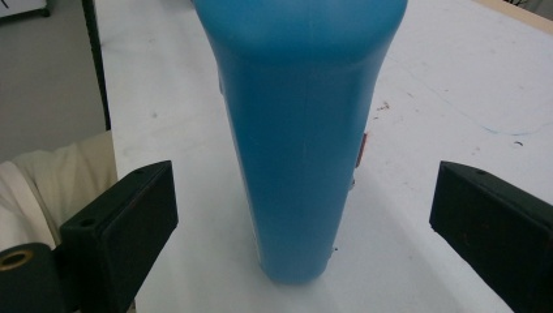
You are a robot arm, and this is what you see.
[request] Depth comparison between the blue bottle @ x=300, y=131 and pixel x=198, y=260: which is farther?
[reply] pixel x=198, y=260
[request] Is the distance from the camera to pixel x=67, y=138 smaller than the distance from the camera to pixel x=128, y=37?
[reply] No
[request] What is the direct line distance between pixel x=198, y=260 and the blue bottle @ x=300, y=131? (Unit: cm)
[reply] 14.6
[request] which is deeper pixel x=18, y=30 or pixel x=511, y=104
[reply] pixel x=18, y=30
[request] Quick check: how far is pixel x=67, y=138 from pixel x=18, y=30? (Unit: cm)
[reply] 106.9
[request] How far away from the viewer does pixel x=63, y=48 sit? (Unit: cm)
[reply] 151.5
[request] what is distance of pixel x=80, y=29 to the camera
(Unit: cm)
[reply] 163.9
